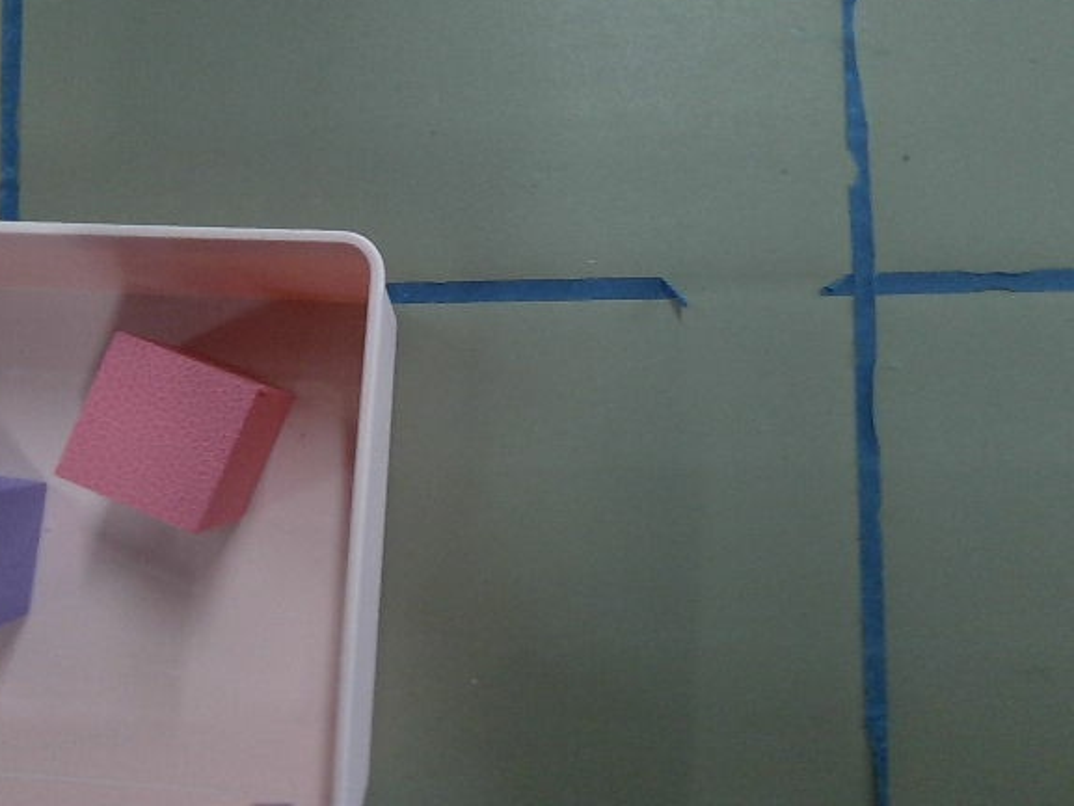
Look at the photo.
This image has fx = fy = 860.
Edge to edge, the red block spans 7.8 cm.
